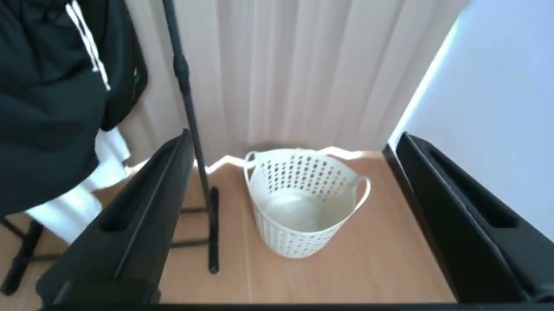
(1) nearer the camera? the point at (280, 27) or the point at (361, 288)
Format: JSON
Solution: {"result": "point at (280, 27)"}
(2) From where this photo was taken, how far away is the point at (312, 65) in inches? Format: JSON
Solution: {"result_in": 42.2}
(3) Depth order question: does the point at (260, 135) come after the point at (312, 16) going away from the camera? Format: JSON
Solution: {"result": true}
(4) How far into the scene is the point at (351, 17), counting from the camera in inches? Format: JSON
Solution: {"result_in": 37.7}
(5) distance camera the point at (266, 31)
In inches, please. Format: JSON
Solution: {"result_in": 36.5}
(6) how far the point at (266, 31) from the point at (351, 17)
In inches, please. Format: JSON
Solution: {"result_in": 11.8}
(7) Measure how far the point at (280, 27) and the point at (312, 16) are from each other. In inches, please. Format: JSON
Solution: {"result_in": 4.4}
